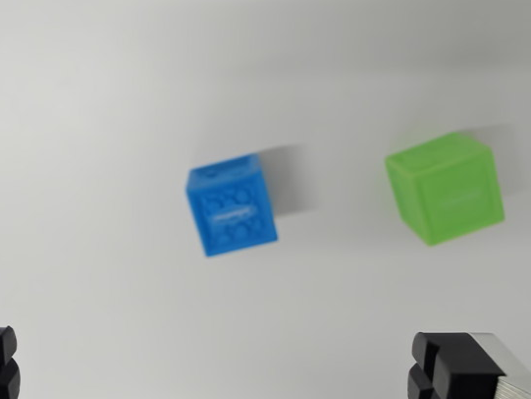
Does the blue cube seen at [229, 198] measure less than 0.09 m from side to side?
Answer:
Yes
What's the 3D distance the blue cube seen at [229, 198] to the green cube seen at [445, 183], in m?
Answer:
0.144 m
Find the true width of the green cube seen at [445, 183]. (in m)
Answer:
0.069 m
